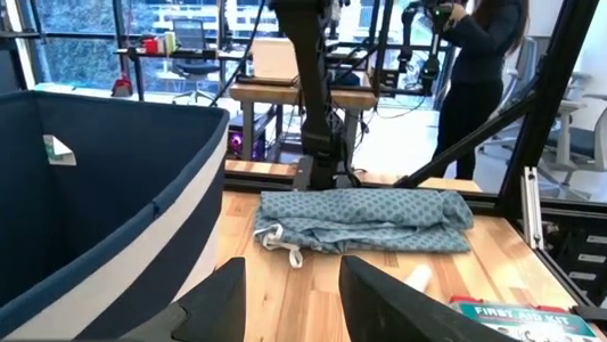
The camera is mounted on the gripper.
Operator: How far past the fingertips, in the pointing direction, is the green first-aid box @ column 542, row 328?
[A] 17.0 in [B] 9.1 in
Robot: B
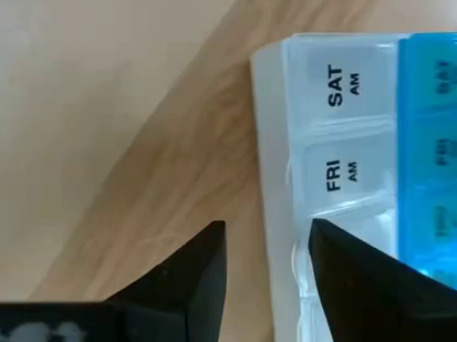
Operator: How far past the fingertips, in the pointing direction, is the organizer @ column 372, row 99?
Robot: 1.0 in.
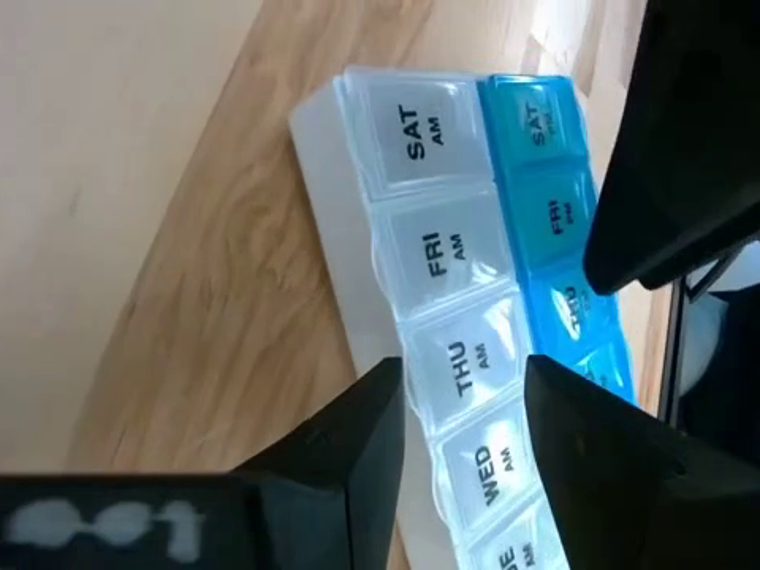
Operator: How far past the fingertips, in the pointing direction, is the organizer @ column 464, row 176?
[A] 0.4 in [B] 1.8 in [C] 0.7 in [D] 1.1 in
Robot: D
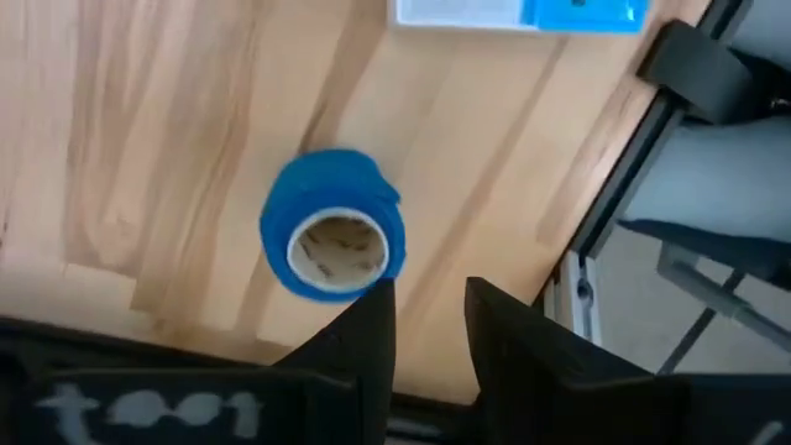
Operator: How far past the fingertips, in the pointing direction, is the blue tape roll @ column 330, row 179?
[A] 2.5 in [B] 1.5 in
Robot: B
